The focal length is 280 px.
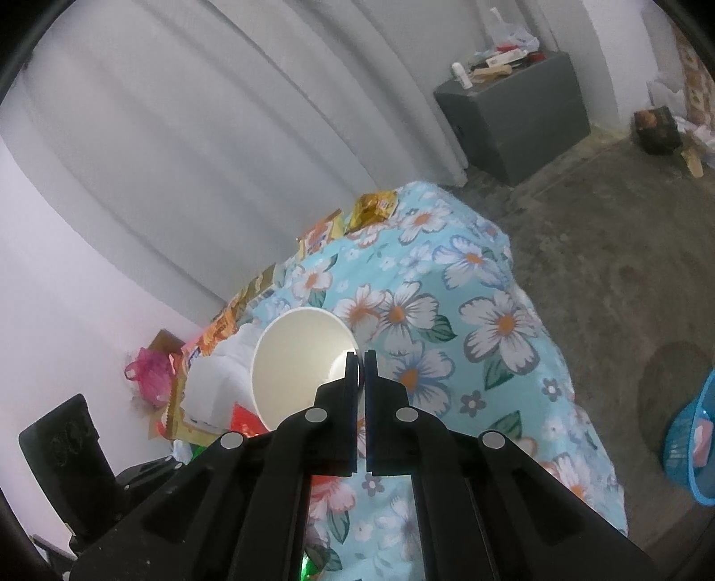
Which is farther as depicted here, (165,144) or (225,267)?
(225,267)

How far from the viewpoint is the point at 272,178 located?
0.946 meters

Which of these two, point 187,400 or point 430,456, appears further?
point 187,400

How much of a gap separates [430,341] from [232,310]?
1.061ft

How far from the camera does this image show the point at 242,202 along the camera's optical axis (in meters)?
0.982

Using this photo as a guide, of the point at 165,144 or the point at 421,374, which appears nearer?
the point at 421,374

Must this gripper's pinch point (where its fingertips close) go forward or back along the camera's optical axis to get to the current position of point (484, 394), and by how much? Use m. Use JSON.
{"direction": "forward", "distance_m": 0.036}

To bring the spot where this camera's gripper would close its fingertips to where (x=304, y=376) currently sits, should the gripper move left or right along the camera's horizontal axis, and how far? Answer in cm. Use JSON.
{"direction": "left", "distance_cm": 3.6}

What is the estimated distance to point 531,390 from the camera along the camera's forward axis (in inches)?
5.84

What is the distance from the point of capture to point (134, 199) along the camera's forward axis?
83.0cm

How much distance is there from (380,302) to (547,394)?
0.587 feet

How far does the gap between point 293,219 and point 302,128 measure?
0.370 metres

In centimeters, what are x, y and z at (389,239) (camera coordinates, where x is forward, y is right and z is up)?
(32.6, 3.2, 6.8)

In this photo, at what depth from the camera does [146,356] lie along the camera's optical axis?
3.135ft

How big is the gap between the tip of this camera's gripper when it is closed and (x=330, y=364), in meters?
0.039

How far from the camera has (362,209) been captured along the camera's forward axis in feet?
1.227

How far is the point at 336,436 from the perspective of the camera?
79mm

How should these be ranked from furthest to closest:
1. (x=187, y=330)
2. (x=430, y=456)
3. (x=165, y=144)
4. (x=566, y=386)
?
(x=187, y=330)
(x=165, y=144)
(x=566, y=386)
(x=430, y=456)

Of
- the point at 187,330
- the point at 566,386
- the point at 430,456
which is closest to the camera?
the point at 430,456

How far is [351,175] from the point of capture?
3.335 ft

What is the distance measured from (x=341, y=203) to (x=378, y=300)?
34.88 inches

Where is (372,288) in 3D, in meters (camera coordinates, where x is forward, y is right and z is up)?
(0.296, 0.010, 0.009)

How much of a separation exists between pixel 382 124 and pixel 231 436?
3.324 ft

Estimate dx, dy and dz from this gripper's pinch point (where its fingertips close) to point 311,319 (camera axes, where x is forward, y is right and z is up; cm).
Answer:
(2.2, -3.0, 2.4)

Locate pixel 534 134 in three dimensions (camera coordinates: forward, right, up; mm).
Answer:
(748, 634, 599)

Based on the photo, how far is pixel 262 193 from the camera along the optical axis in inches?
38.43

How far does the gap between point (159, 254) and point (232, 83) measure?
835mm
